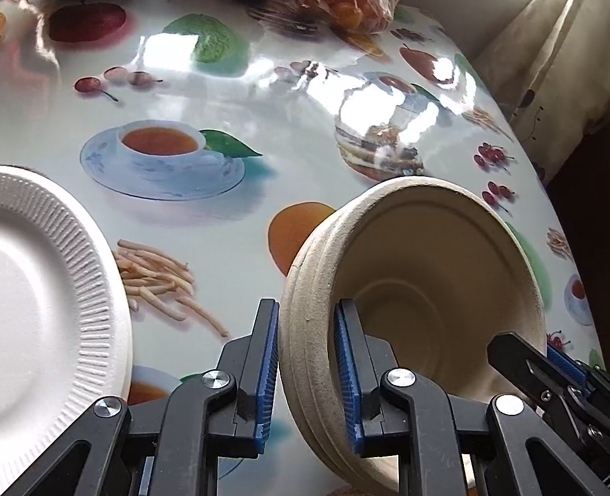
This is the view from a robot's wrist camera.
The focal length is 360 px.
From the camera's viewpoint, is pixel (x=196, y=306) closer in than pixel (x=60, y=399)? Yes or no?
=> no
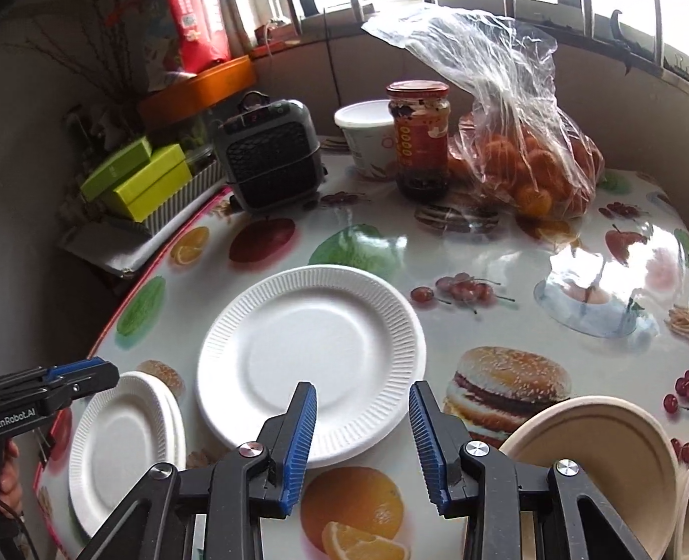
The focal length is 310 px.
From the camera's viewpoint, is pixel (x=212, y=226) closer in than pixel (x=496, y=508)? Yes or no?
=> no
